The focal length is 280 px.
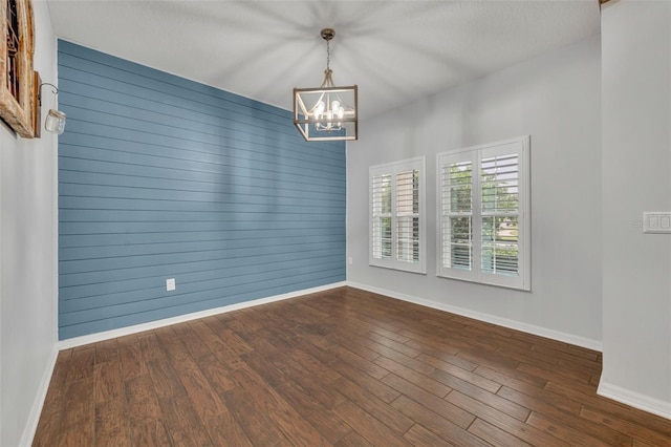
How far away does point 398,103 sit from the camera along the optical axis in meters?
4.03

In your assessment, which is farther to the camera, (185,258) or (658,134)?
(185,258)

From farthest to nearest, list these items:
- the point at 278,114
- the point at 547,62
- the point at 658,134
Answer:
1. the point at 278,114
2. the point at 547,62
3. the point at 658,134

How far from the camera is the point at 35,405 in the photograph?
5.44 ft

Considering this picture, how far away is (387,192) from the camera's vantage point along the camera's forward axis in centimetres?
435

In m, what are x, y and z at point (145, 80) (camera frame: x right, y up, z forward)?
(-2.04, 1.53, 3.03)

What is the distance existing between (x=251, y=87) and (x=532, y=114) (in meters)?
3.20

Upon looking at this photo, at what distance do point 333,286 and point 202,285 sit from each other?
211 cm

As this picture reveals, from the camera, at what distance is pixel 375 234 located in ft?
14.8

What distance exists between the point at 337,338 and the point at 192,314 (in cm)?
178

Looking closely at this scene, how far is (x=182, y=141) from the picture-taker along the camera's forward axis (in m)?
3.28

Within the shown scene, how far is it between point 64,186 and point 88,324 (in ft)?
4.29

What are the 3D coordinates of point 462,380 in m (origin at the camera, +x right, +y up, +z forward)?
(0.93, -1.14, 2.06)

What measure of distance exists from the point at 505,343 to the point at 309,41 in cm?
339

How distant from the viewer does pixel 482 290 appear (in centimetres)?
326

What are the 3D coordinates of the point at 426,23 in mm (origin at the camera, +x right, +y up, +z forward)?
(773, 1702, 2412)

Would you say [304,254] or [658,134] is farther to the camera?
[304,254]

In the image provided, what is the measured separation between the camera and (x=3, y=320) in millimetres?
1205

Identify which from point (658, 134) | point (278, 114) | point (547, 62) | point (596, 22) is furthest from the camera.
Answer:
point (278, 114)

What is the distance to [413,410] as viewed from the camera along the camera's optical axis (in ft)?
5.71

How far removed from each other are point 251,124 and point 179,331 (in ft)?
8.78

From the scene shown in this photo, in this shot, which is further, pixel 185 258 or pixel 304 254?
pixel 304 254

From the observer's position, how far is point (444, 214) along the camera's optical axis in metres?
3.58
